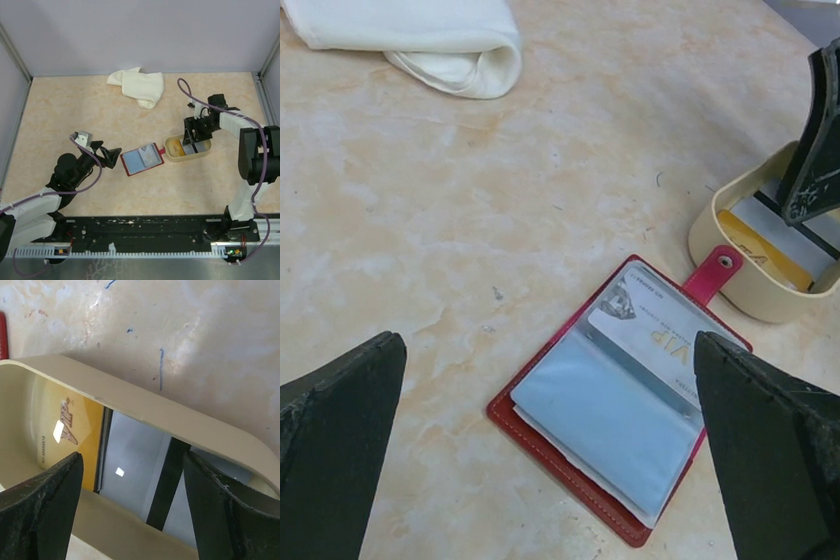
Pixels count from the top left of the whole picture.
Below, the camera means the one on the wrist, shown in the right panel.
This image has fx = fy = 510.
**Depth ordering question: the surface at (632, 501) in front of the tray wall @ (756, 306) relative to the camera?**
Yes.

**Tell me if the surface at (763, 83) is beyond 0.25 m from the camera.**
Yes.

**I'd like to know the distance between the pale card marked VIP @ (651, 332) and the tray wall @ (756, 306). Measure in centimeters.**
9.3

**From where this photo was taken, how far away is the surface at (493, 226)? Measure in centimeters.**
33.8

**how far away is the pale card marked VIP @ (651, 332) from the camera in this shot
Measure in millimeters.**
305

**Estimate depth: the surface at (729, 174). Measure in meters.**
0.453

